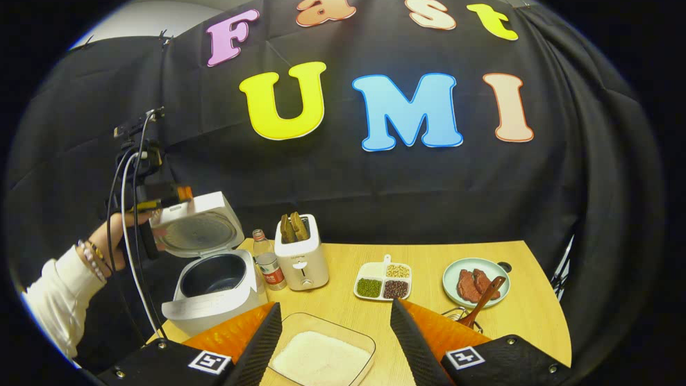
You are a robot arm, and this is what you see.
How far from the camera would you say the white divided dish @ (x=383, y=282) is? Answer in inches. Approximately 21.7 inches.
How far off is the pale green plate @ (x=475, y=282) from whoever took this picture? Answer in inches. Approximately 18.4 inches.
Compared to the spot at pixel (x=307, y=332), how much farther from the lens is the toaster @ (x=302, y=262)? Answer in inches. Close to 4.3 inches.
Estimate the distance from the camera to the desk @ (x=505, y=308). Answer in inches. It's roughly 14.9 inches from the lens.
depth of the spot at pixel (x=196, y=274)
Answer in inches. Around 18.6 inches.
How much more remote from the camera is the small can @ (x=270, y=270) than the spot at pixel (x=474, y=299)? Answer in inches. Around 4.4 inches, I think.
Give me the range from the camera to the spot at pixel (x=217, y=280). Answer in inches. The depth is 20.3 inches.
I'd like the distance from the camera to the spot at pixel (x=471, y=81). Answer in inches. It's roughly 22.0 inches from the lens.
